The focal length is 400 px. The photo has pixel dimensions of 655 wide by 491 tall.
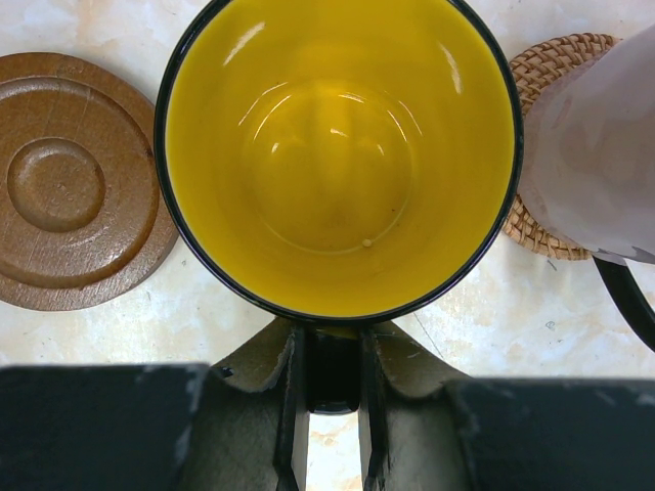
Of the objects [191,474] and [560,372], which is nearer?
[191,474]

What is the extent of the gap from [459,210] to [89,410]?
103mm

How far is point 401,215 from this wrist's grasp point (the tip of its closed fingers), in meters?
0.04

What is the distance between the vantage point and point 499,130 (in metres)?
0.10

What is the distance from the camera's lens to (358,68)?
0.13 m

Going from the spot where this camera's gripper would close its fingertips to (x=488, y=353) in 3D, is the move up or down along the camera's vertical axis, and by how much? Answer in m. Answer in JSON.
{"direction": "down", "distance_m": 0.035}

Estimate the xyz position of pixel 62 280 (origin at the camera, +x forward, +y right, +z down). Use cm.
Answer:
(17.5, -11.9, 1.5)

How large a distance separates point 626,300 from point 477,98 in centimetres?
11.9

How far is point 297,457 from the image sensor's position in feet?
0.25

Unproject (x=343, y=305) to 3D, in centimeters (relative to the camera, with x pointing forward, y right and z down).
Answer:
(10.5, 0.3, 1.6)

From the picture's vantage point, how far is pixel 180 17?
0.17 metres

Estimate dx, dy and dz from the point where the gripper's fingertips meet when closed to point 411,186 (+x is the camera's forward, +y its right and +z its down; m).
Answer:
(0.002, 0.029, -0.042)

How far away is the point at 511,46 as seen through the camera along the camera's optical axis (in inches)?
7.31

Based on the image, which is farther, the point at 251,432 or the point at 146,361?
the point at 146,361

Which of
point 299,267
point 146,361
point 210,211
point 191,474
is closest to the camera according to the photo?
point 191,474

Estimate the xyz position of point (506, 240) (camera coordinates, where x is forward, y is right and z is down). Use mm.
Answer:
(196, 85, -3)

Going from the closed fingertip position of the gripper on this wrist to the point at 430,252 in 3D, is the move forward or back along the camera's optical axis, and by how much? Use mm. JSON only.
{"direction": "back", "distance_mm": 32}

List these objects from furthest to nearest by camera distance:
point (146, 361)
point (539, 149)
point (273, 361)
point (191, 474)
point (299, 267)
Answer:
1. point (146, 361)
2. point (539, 149)
3. point (299, 267)
4. point (273, 361)
5. point (191, 474)

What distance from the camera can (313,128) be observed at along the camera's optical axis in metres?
0.15

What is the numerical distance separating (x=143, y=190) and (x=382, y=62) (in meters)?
0.11

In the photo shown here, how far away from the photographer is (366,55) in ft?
0.40

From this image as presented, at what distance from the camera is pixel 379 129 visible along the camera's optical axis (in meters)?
0.15

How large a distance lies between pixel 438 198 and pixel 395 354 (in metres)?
0.06

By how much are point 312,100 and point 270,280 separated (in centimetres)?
7.2

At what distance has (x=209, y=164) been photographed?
0.372ft

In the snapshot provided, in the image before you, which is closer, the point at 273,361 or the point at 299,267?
the point at 273,361

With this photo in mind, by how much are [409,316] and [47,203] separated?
0.569ft
